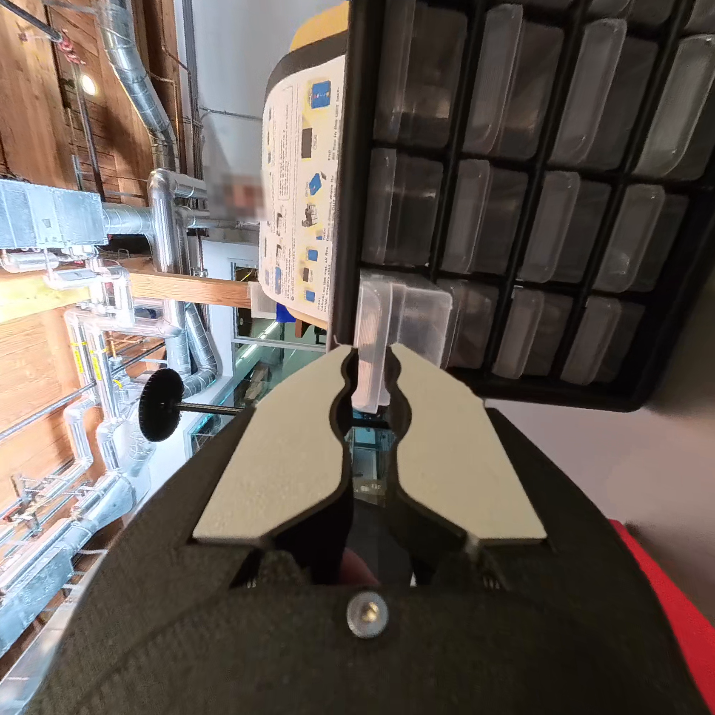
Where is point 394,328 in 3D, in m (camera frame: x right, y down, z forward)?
(0.016, -0.012, 0.142)

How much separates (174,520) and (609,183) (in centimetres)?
24.4

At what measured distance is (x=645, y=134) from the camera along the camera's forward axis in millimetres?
176

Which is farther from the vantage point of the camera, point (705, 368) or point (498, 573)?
point (705, 368)

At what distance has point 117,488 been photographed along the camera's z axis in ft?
9.900

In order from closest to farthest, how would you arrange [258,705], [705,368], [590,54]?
[258,705], [590,54], [705,368]

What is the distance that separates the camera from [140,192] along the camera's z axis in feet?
12.281

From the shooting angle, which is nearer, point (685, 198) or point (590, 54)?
point (590, 54)

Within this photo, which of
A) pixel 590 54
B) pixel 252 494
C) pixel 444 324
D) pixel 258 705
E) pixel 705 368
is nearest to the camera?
pixel 258 705

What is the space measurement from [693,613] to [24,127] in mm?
3812

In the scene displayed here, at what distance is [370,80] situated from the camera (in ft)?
0.543

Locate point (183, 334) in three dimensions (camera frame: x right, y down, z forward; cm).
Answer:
(-175.8, -21.1, 358.6)

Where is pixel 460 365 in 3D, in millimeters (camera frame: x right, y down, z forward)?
(68, 6, 222)

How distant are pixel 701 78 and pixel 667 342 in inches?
5.08

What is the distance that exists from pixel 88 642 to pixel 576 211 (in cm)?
24.5

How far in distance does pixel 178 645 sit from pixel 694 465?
256 mm

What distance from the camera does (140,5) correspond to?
333.4 cm

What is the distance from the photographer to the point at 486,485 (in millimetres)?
70

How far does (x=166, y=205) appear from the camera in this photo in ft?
9.425

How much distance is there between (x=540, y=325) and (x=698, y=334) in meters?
0.087

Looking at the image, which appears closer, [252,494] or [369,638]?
[369,638]

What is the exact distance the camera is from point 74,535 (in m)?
2.613

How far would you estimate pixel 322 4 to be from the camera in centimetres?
377.6
